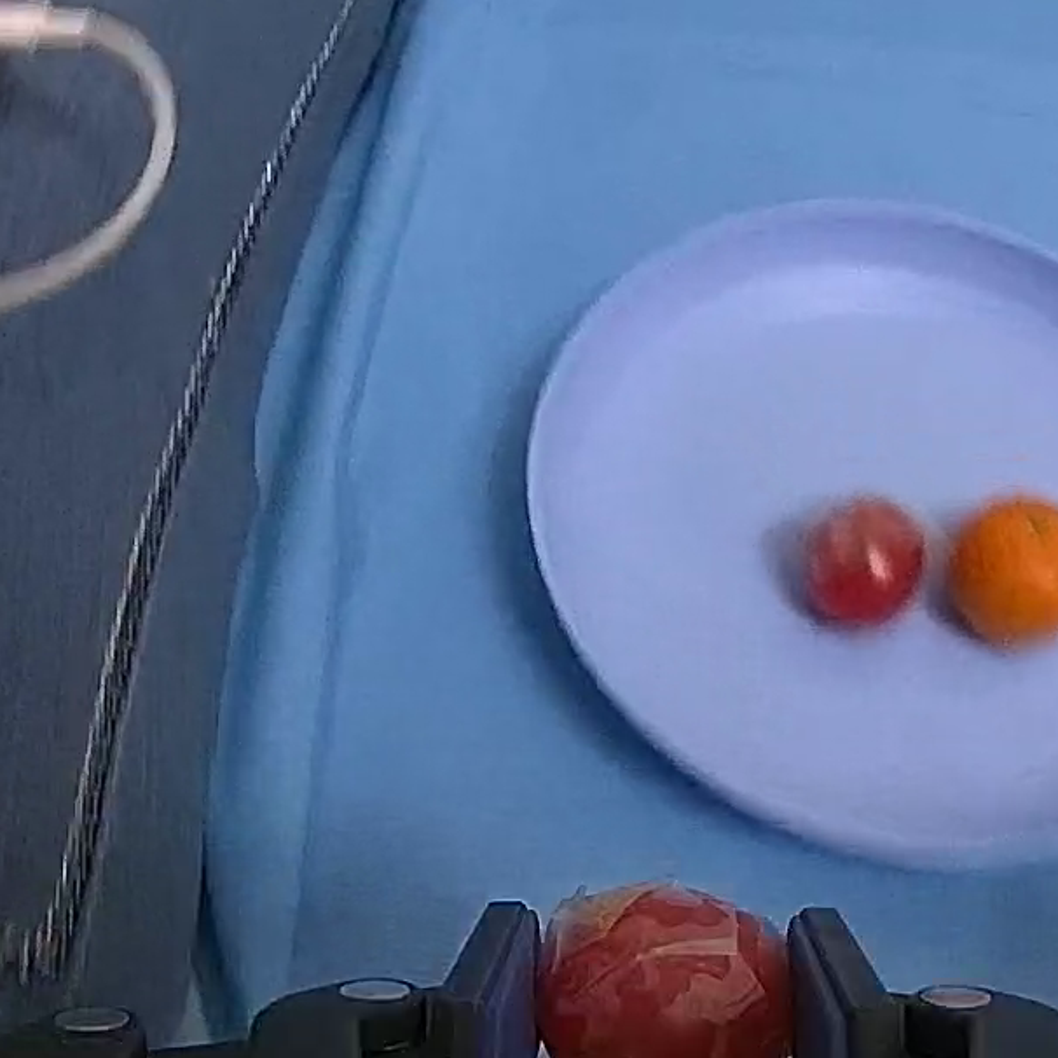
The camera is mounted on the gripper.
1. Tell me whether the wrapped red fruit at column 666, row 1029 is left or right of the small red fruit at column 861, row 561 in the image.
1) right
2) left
2) left
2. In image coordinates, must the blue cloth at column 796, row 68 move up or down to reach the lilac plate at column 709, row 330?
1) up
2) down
2) down
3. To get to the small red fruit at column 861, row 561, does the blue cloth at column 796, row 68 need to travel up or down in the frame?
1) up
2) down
2) down
